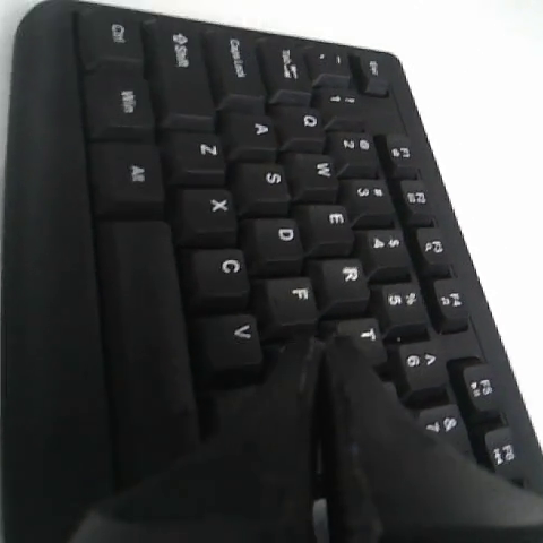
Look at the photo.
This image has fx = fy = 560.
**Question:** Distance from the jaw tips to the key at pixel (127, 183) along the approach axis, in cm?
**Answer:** about 4.7 cm

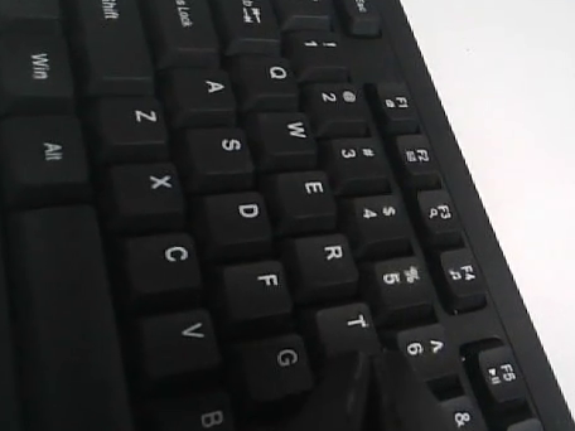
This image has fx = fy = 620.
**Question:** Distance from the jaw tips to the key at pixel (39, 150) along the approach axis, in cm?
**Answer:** about 3.8 cm

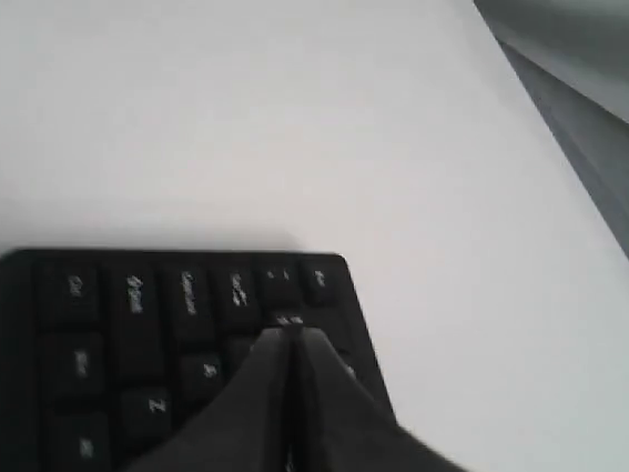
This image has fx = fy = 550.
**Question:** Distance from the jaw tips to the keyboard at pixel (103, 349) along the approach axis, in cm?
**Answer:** about 5.1 cm

